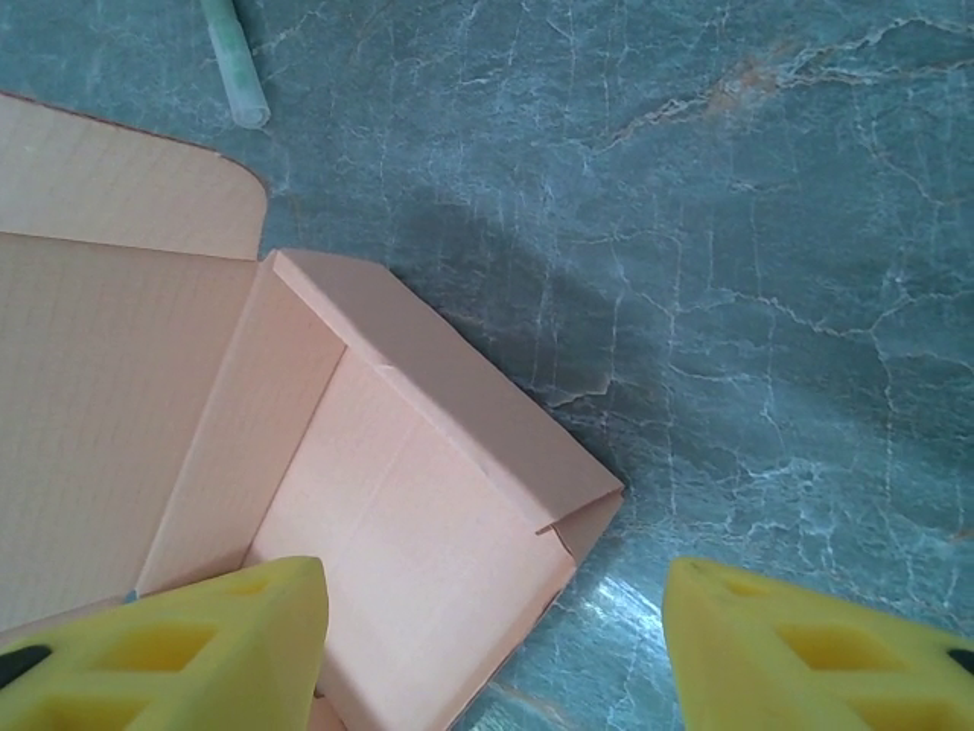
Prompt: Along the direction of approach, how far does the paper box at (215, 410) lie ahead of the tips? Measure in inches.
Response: 3.2 inches

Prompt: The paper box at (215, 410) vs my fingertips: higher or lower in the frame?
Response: higher

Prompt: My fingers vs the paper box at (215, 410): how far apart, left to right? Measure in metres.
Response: 0.082 metres to the left

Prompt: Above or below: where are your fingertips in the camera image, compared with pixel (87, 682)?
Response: above

